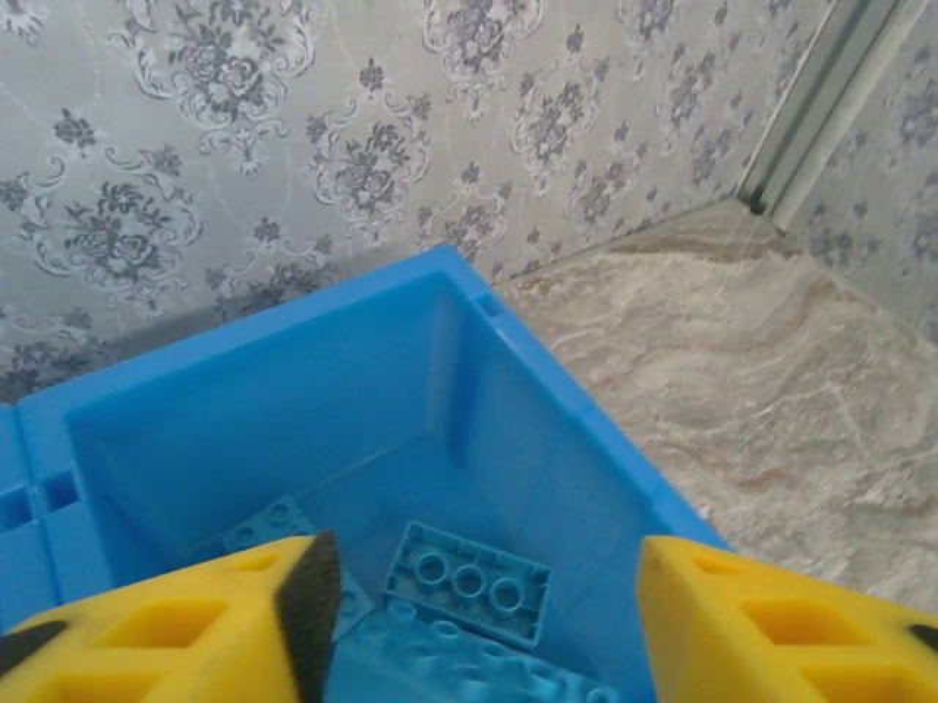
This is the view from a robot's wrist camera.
Is the blue lego near (458, 579) more than 0.8 inches wide, edge to edge? (yes/no)
Answer:
yes
So how far away from us is the blue brick near (405, 655) in this picture?
Answer:
8 inches
Let me know the depth of the blue lego near (458, 579).
Answer:
9 inches
